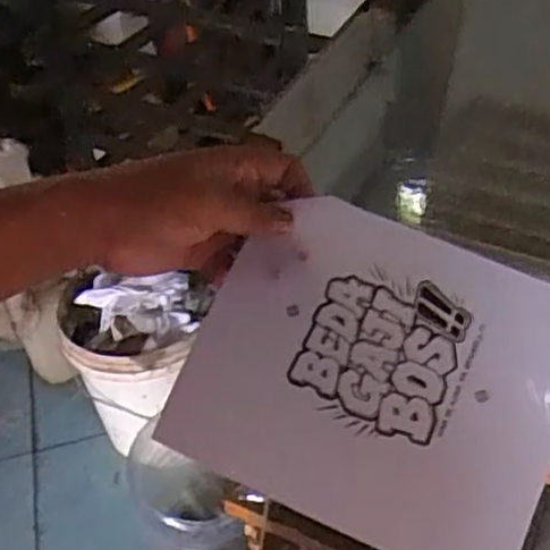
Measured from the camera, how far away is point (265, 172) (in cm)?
44.2

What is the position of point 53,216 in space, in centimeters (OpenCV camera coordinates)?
(-11.4, -3.1, 41.4)

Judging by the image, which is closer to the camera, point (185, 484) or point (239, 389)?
point (239, 389)

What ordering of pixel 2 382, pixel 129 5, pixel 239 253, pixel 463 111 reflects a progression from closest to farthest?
pixel 239 253
pixel 463 111
pixel 129 5
pixel 2 382

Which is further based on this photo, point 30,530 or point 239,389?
point 30,530

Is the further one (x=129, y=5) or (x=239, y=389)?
(x=129, y=5)

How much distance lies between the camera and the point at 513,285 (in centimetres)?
39.4

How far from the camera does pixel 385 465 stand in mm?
413

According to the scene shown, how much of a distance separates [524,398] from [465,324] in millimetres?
48

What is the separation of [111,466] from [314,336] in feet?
4.148

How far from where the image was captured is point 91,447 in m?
1.639

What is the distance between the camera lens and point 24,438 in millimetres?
1691

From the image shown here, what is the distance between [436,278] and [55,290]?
1.290 meters

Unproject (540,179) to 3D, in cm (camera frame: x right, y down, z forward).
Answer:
(29.7, -10.7, 85.6)

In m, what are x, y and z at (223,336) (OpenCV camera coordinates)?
(-0.027, 0.033, 0.431)

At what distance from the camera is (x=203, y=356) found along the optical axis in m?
0.429

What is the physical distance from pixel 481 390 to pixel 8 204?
0.868ft

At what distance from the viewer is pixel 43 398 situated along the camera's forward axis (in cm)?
174.1

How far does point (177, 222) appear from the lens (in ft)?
1.383

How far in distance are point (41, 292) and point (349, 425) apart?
50.65 inches

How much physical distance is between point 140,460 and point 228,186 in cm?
125.6

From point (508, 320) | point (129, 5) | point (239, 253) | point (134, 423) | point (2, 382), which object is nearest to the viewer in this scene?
point (508, 320)

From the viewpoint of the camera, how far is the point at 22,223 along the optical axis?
0.414 meters
